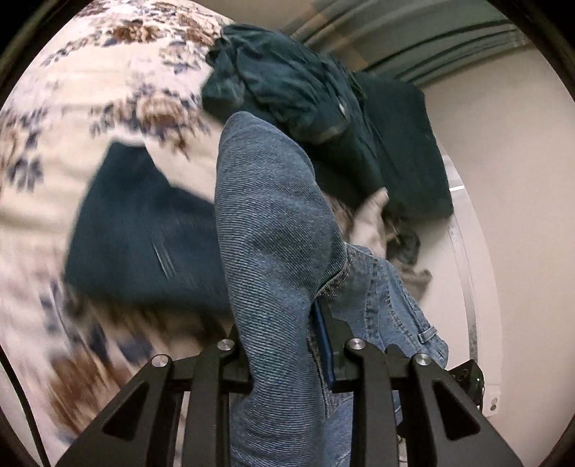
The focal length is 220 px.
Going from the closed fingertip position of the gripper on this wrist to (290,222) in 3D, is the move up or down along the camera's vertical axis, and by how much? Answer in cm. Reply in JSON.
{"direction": "up", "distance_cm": 4.4}

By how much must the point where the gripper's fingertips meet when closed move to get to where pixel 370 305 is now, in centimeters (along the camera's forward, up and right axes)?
(3.3, -1.5, 6.5)

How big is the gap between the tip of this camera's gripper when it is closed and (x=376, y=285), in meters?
0.077

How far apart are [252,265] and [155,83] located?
499mm

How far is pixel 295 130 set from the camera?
1.539 feet

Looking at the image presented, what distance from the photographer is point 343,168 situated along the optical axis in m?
0.628

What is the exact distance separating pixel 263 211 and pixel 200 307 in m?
0.206

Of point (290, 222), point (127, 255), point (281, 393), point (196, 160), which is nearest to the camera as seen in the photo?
point (281, 393)

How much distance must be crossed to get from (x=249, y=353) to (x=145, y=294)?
0.194 m

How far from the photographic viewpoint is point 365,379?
0.058 meters

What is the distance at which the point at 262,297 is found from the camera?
0.282ft

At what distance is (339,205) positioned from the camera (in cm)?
70.7

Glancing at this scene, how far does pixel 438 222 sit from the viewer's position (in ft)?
2.825

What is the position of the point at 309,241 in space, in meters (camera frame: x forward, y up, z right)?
(0.107, 0.001, 0.010)

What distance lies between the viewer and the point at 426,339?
0.585ft

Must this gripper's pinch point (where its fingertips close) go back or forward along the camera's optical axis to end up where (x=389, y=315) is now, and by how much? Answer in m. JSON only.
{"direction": "forward", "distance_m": 0.044}

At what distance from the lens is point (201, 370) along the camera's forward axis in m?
0.064

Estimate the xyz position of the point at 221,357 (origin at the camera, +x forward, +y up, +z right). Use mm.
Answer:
(73, -43, -26)

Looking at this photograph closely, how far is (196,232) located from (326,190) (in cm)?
49.0

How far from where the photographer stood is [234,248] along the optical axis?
8.9 centimetres

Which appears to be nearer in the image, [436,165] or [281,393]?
[281,393]

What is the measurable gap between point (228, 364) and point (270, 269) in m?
0.043

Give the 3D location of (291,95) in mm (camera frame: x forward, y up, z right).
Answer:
(472, 383, 4)

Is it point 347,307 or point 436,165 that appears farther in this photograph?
point 436,165

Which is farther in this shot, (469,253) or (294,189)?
(469,253)

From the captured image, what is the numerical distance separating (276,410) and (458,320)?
3.206 feet

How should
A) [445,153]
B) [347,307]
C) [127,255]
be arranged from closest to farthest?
[347,307], [127,255], [445,153]
